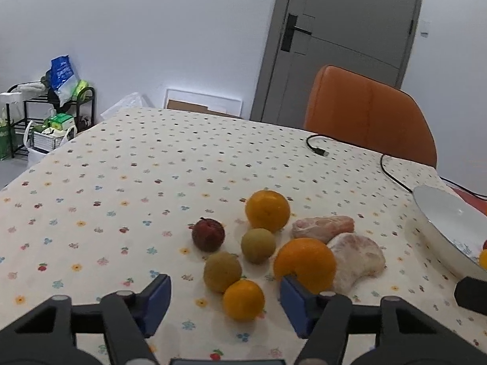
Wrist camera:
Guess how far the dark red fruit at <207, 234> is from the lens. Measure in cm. 21.9 cm
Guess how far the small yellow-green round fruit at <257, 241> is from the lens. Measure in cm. 21.7 cm
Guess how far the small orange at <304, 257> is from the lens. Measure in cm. 18.7 cm
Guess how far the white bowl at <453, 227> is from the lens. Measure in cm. 33.8 cm
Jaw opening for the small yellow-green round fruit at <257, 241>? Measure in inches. 1.0 in
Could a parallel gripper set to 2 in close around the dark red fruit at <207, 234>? yes
